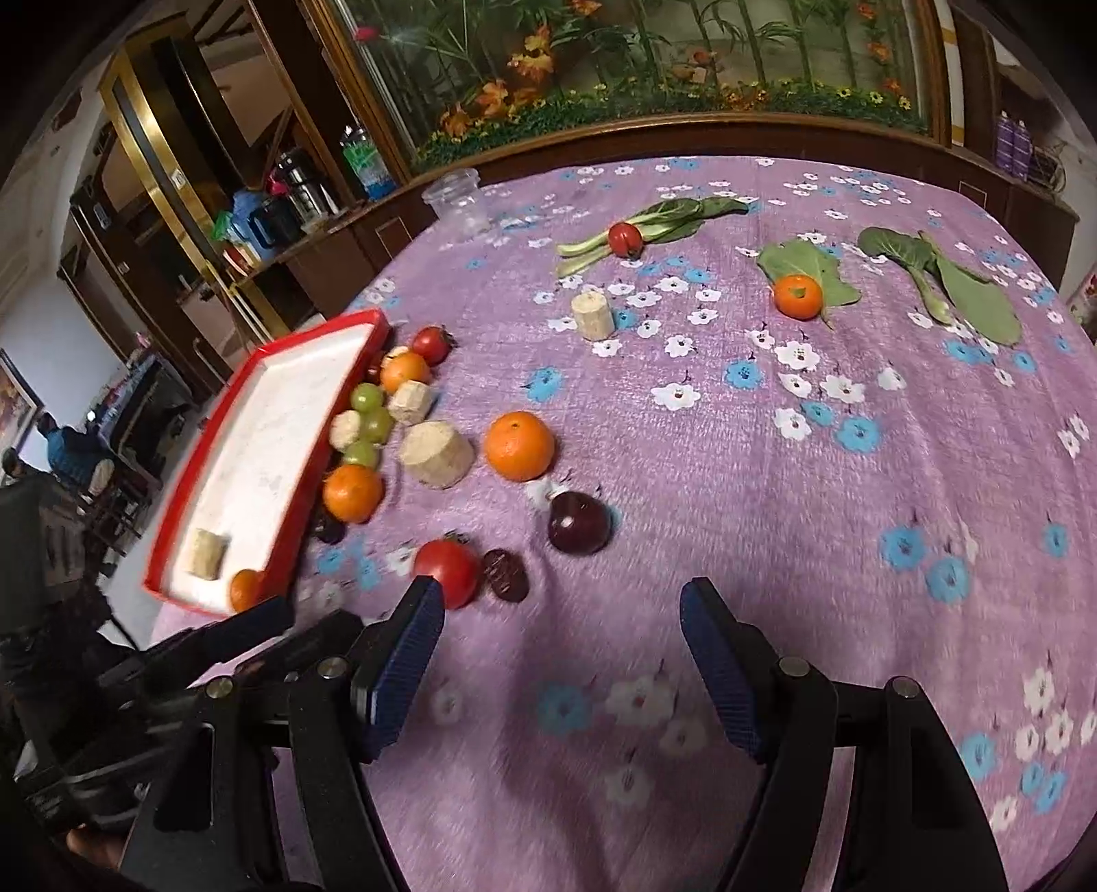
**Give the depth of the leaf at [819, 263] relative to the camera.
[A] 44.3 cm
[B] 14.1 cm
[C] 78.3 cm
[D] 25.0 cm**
[D]

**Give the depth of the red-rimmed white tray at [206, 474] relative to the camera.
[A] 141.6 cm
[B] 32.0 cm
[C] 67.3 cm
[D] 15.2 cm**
[B]

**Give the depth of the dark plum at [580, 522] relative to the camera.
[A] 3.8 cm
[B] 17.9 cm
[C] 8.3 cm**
[B]

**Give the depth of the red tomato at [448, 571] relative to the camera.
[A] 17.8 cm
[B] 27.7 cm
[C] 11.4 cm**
[A]

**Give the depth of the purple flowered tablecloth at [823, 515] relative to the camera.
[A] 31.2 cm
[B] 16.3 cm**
[B]

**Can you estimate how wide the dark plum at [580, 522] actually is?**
2.9 cm

